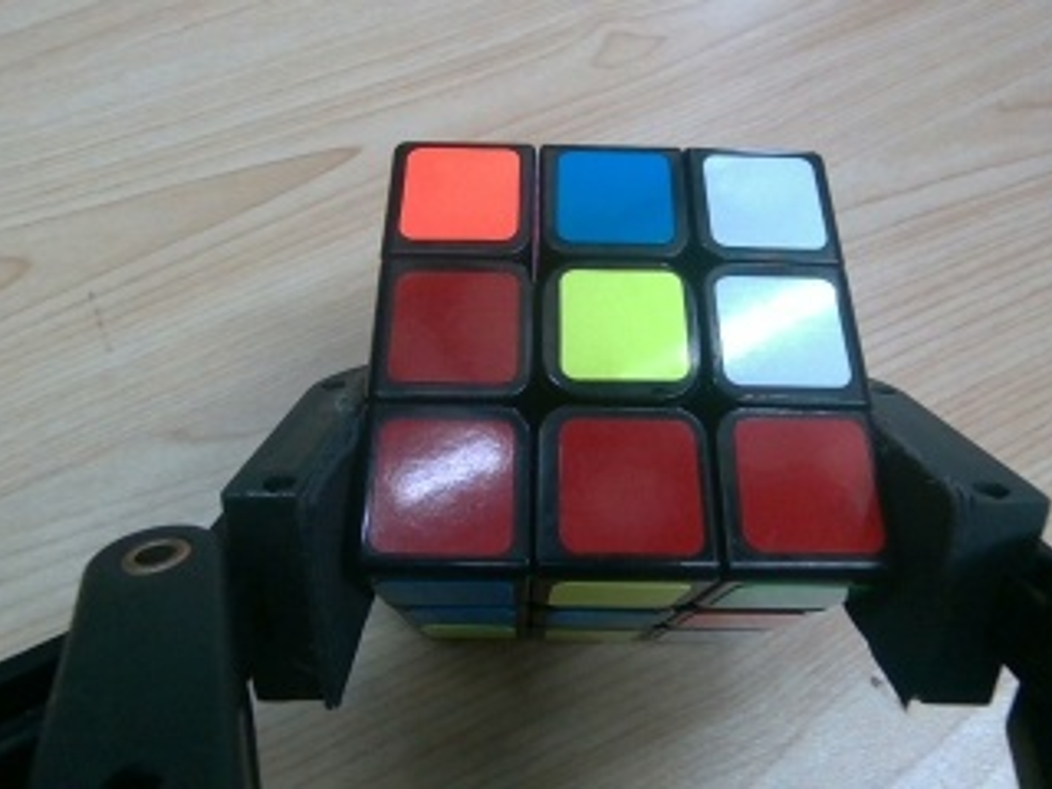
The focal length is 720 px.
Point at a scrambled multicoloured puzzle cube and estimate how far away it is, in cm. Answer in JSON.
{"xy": [622, 491], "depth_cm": 7.9}
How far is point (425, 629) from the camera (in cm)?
11.5
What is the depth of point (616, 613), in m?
0.09
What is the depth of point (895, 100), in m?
0.18
